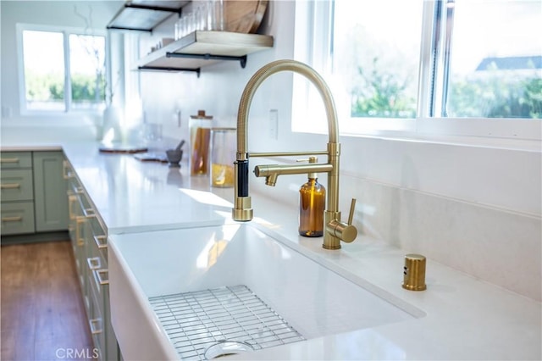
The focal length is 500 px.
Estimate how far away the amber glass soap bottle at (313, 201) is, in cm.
135.0
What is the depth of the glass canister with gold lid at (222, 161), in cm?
215.2
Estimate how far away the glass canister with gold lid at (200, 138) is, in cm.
255.7
